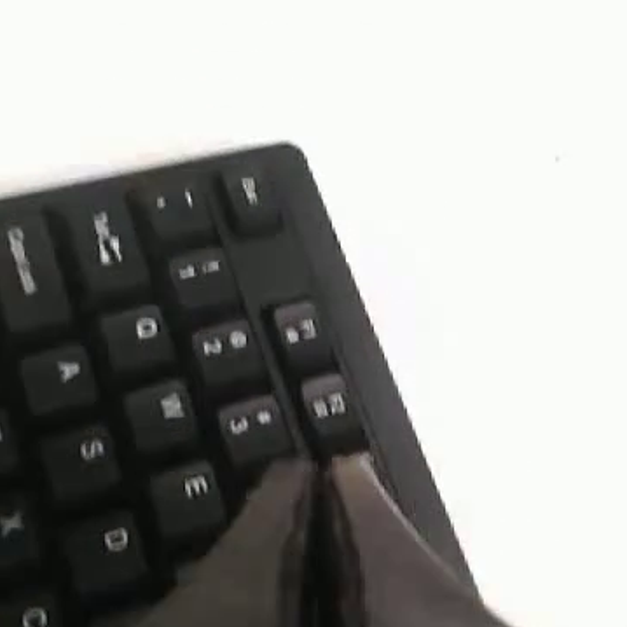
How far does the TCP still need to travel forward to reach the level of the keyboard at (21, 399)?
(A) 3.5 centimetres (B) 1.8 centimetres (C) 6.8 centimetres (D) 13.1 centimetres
C
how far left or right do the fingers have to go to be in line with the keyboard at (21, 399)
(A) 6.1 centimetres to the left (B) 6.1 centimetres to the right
A
